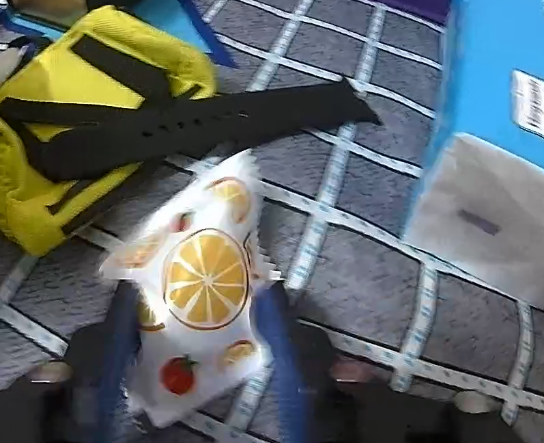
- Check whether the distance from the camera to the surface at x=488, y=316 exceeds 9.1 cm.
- yep
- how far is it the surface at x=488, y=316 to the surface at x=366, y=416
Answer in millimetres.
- 83 mm
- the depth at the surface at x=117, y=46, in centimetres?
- 15.5 cm
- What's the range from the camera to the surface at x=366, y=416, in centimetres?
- 7.0 cm
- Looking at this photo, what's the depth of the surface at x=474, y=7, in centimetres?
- 14.0 cm
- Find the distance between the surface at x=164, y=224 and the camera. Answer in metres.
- 0.122 m
